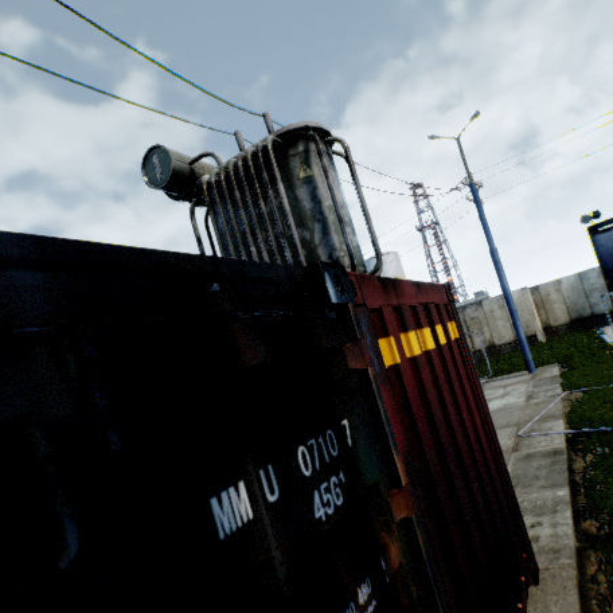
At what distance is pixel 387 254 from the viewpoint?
154ft

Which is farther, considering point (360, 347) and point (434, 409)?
point (434, 409)

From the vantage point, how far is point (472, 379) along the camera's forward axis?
4.01m

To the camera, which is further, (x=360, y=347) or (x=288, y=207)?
(x=288, y=207)

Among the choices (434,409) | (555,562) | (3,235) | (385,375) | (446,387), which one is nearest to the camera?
(3,235)

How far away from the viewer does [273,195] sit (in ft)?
22.9

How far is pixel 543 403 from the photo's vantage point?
10.5m

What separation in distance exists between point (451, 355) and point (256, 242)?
491cm

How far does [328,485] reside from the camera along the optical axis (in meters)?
1.51

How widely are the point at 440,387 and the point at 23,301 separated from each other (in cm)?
272

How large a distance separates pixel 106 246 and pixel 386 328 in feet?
5.62

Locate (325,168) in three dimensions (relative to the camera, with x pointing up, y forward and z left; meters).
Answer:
(2.17, 6.99, -0.35)

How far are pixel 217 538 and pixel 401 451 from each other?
49.6 inches

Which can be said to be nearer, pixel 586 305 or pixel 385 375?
pixel 385 375

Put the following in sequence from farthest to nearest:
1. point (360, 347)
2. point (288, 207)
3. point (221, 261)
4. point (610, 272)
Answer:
point (610, 272)
point (288, 207)
point (360, 347)
point (221, 261)

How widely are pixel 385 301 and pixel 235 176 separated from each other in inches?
240

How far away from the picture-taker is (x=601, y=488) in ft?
18.0

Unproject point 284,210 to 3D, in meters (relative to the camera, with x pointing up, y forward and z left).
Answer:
(1.61, 7.51, 0.33)

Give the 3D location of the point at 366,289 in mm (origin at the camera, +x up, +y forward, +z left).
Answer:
(91, 2421, -349)

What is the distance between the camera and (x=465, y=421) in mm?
3344

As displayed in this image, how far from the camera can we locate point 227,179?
319 inches

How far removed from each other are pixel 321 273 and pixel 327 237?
17.7 ft

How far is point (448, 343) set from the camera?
12.2ft
